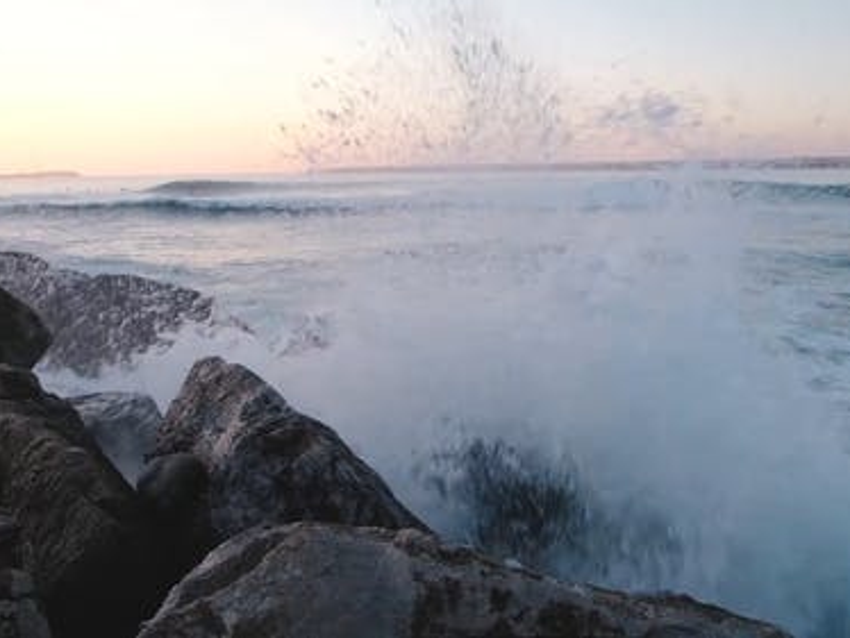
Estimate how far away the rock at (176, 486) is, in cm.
365.5
